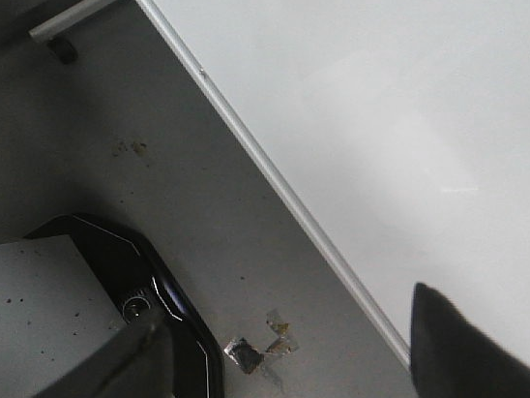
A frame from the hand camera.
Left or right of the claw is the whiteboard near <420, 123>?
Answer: right
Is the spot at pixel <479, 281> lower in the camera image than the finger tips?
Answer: no
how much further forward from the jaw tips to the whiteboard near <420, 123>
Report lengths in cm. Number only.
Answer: 20.4
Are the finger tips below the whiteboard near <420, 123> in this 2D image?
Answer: yes
